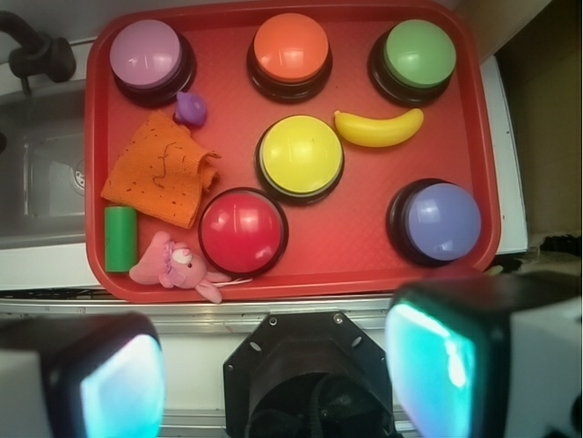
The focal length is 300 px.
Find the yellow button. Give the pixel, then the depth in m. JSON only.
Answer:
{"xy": [301, 156], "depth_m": 0.271}

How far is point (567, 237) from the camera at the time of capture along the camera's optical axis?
0.907 ft

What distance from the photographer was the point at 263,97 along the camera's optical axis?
311 millimetres

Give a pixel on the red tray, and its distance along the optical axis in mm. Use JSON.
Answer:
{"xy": [365, 264], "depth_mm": 296}

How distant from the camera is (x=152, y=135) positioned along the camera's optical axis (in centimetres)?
28.7

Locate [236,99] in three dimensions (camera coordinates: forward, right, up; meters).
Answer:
(0.310, -0.042, 0.128)

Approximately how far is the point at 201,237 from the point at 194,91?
0.513ft

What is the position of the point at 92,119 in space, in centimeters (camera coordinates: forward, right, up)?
(29.9, -19.1, 10.8)

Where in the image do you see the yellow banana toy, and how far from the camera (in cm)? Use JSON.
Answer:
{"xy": [378, 129], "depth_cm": 28.2}

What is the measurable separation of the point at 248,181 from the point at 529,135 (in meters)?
0.305

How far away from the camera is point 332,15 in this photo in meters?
0.311

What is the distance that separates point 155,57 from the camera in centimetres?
28.5

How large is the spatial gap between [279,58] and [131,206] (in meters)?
0.200

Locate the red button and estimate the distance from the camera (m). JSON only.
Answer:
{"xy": [243, 231], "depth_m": 0.265}

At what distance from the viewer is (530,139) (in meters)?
0.300

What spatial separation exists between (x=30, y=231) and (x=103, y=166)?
10.6cm

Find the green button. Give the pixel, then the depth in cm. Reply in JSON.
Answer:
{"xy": [417, 55], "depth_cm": 27.8}

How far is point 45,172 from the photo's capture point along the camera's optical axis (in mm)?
305

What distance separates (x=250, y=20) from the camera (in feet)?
1.027

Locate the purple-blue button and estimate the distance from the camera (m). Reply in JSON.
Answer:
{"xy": [441, 220], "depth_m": 0.266}
